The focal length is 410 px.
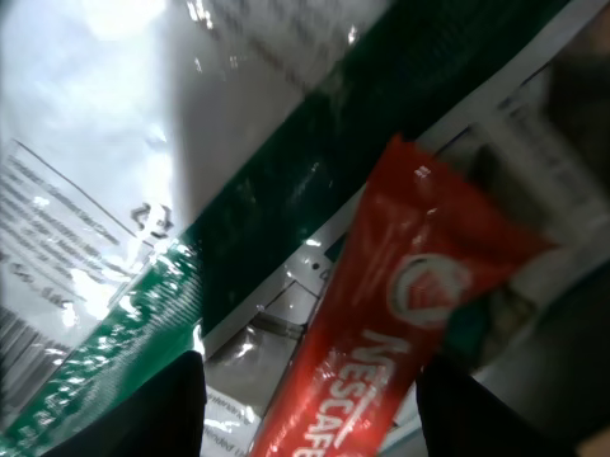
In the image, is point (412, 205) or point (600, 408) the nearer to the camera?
point (412, 205)

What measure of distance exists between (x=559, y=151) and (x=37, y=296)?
11.4 centimetres

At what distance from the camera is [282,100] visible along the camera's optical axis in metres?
0.075

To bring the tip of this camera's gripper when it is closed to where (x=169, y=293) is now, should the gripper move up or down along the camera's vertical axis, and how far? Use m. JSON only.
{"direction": "up", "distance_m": 0.019}

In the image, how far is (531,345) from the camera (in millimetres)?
98

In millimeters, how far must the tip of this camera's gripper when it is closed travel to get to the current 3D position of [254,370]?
13

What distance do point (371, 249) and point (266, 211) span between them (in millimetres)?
23

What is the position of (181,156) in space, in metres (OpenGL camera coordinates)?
(-0.024, 0.014, -0.080)

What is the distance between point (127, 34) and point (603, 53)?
82mm

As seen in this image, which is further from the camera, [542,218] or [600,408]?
[600,408]

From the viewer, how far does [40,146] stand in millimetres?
81

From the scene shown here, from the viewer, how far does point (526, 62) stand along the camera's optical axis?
0.070 meters

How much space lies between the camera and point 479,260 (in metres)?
0.075

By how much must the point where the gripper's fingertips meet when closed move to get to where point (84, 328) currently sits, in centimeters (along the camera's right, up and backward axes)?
(-5.2, 1.0, -0.2)

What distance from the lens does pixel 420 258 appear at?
0.243 feet

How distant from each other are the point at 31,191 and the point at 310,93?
0.198ft

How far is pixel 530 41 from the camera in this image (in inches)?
2.72

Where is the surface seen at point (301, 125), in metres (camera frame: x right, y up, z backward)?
(-0.001, 0.019, -0.076)

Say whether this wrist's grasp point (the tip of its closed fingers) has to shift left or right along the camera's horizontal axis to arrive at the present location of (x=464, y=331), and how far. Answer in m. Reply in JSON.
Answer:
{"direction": "right", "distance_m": 0.037}

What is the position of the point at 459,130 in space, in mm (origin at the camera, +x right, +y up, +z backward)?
(28, 18, -74)

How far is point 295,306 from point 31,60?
0.070 meters

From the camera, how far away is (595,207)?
0.266ft

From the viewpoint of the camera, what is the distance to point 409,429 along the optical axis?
11.0cm

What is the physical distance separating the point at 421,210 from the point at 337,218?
0.017 meters

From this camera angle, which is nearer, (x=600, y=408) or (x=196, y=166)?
(x=196, y=166)
